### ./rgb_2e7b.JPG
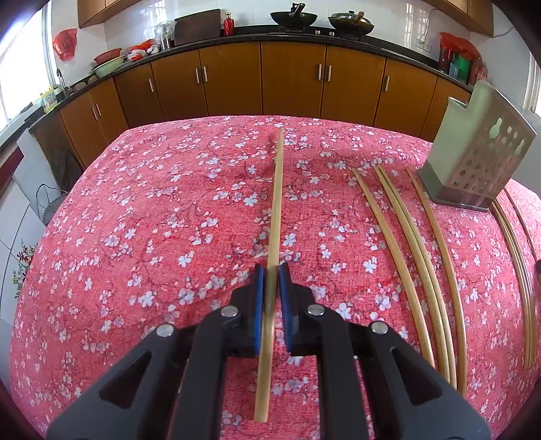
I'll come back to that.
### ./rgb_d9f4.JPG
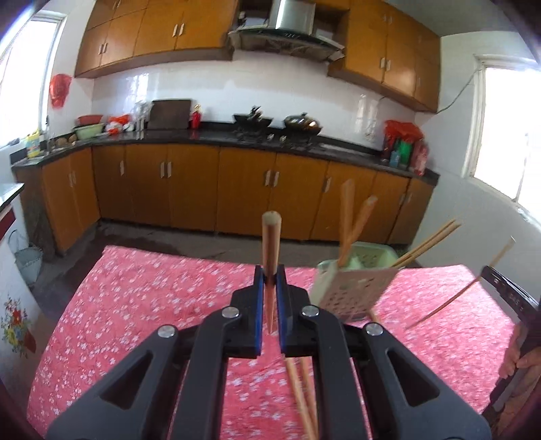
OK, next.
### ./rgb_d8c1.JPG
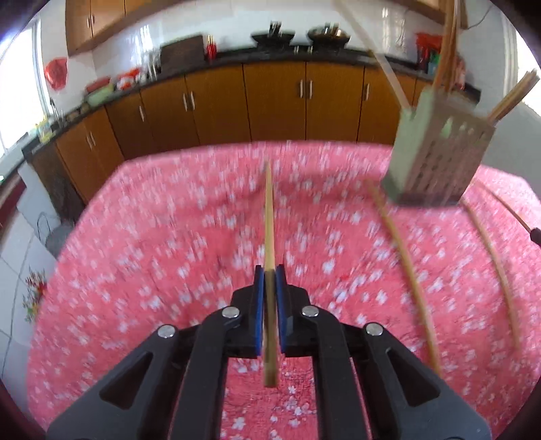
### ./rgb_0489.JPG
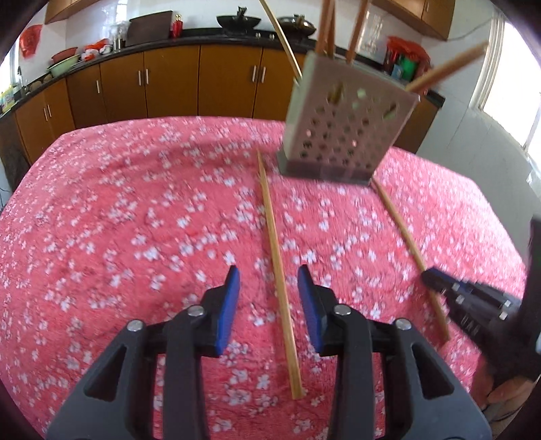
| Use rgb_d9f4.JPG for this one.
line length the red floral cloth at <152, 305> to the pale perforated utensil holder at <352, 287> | 334 mm |
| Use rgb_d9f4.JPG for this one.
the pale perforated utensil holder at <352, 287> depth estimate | 288 mm |
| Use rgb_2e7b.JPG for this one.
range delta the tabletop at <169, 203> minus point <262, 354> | 72 mm |
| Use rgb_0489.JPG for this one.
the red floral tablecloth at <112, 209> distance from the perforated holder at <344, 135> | 250 mm |
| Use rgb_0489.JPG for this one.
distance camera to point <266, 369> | 108 mm |
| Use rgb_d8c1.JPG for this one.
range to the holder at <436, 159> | 161 mm |
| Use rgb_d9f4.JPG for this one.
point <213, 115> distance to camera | 1654 mm |
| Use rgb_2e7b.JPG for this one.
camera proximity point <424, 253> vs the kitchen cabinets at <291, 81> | Point <424, 253> |
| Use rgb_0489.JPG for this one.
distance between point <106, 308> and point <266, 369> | 122 mm |
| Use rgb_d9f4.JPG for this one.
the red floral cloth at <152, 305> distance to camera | 303 mm |
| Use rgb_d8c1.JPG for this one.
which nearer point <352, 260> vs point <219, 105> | Point <352, 260> |
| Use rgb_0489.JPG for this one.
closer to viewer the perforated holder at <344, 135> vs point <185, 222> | Point <185, 222> |
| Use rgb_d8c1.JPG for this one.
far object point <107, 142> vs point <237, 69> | Point <107, 142> |
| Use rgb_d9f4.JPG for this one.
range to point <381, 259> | 325 mm |
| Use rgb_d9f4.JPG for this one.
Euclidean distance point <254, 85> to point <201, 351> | 1947 mm |
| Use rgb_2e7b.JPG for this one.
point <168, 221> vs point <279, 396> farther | Point <168, 221> |
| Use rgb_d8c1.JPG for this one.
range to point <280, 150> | 306 mm |
